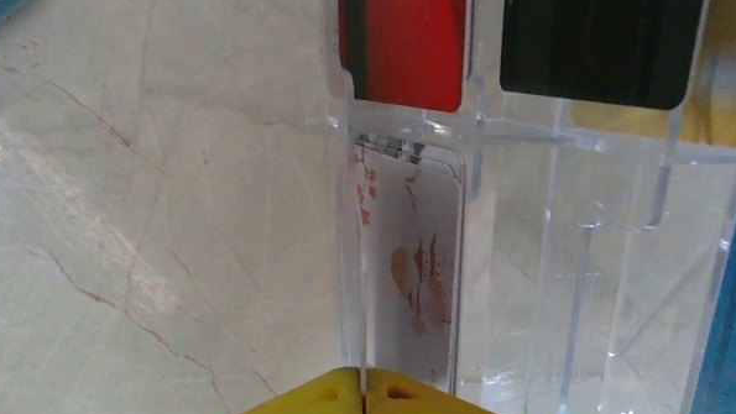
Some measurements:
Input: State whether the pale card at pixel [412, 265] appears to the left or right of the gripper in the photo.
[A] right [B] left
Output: [A] right
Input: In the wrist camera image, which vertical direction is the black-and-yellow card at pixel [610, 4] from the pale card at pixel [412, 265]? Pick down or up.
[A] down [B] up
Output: [B] up
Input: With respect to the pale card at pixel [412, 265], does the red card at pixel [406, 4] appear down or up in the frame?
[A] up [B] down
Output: [A] up
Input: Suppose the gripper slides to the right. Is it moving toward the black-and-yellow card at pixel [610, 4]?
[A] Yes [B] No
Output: [A] Yes
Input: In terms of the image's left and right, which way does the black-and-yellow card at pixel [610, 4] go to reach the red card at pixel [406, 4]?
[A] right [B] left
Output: [B] left
